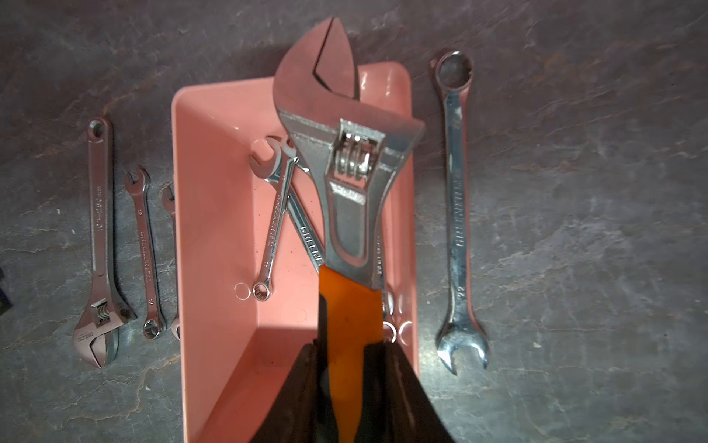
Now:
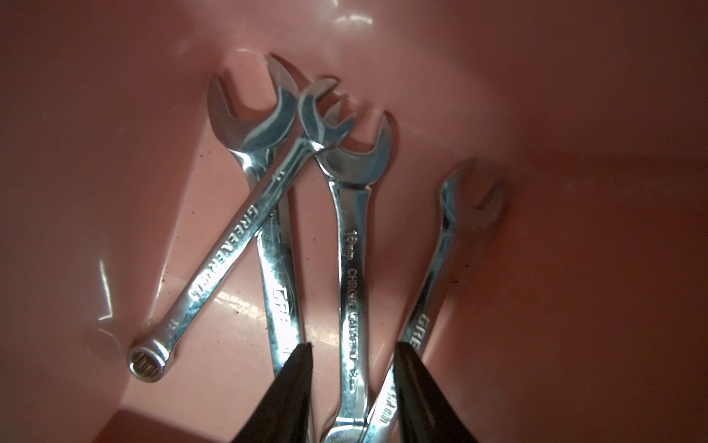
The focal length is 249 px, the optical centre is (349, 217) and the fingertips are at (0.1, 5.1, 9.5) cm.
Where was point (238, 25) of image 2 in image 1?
[251, 133]
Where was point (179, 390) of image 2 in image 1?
[280, 305]
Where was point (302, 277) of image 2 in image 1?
[312, 221]
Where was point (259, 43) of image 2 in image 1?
[261, 135]
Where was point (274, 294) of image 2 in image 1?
[302, 232]
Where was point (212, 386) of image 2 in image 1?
[294, 296]
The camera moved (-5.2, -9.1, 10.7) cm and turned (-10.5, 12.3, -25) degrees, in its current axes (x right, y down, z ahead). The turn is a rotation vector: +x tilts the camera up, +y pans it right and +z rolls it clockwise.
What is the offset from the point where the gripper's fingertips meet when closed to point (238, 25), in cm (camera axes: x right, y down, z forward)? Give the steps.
Match in image 1: (251, 133)
Lens distortion: small, but non-square pixels can throw off triangulation
Depth by eye ~ 9.0 cm
Right of the camera ~ -4.0 cm
Down from the camera ~ -6.5 cm
From the fingertips = (right, down, depth) - fingertips = (-4.0, -6.5, 9.0) - (0.1, 5.1, 9.5) = (-4.1, -11.6, -0.5) cm
Between the fingers? no
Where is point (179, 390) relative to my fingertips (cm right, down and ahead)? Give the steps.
Match in image 1: (280, 305)
Lens distortion: small
Without the rotation = (280, 305) rotated by (10.5, -12.3, 25) degrees = (199, 213)
Shift in y = 213 - 390 = -177 px
Pixels from centre = 213 - 217 = -4 px
Depth = (focal length * move down - pixels from centre * move ahead) / shift = (249 * (-9.1) - (-4) * 10.7) / (-177) = (-2265.9 - (-42.8)) / (-177) = -2223.1 / (-177) = 12.6 cm
Right of the camera ~ -8.7 cm
Down from the camera ~ 8.2 cm
From the fingertips = (right, down, depth) - fingertips = (-8.7, 8.2, 12.6) - (0.1, 5.1, 9.5) = (-8.8, 3.1, 3.1) cm
Between the fingers? no
